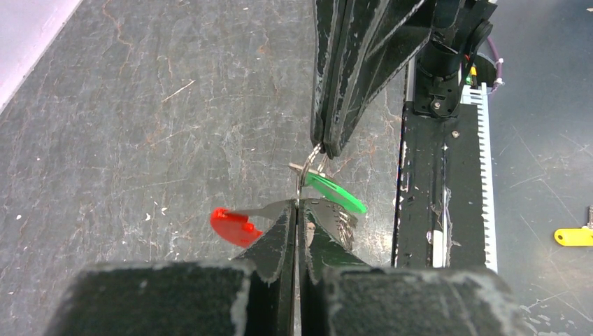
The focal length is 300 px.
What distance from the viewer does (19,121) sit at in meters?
0.530

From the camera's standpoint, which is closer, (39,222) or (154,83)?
(39,222)

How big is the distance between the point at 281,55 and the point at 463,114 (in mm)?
328

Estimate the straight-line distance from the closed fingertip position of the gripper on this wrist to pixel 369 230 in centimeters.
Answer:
28.9

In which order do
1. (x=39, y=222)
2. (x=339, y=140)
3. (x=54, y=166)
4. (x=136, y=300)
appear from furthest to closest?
(x=54, y=166) → (x=39, y=222) → (x=339, y=140) → (x=136, y=300)

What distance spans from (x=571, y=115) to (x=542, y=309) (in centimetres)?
30.3

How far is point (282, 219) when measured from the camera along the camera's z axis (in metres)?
0.117

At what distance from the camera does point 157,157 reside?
48.1 centimetres

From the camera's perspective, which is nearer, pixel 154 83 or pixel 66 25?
pixel 154 83

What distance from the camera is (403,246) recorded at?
1.318 ft

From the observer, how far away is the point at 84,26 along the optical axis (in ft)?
2.052

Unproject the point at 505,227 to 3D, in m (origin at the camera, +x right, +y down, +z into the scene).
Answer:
(0.273, 0.078, 0.401)

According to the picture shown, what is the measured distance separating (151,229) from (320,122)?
401 millimetres

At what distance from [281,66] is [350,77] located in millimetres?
467

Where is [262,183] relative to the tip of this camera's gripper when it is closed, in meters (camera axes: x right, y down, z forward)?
(-0.056, 0.004, 0.303)

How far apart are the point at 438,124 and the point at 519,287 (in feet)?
0.809

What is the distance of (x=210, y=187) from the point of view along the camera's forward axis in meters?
0.454

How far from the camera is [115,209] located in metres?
0.449

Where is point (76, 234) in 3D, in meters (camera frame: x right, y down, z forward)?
(-0.327, 0.096, 0.435)

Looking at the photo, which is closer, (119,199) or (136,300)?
(136,300)

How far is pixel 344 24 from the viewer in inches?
4.02

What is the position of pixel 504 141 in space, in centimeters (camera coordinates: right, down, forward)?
(30.8, -4.1, 45.4)

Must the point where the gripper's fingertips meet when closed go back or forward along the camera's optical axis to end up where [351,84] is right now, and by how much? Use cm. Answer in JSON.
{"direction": "back", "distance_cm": 4.1}

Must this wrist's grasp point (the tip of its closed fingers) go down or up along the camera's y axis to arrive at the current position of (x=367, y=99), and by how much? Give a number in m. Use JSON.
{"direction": "up", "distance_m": 0.049}

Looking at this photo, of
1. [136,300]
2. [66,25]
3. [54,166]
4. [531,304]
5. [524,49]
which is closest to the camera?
[136,300]

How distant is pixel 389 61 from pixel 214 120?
41.3cm

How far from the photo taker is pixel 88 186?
0.467m
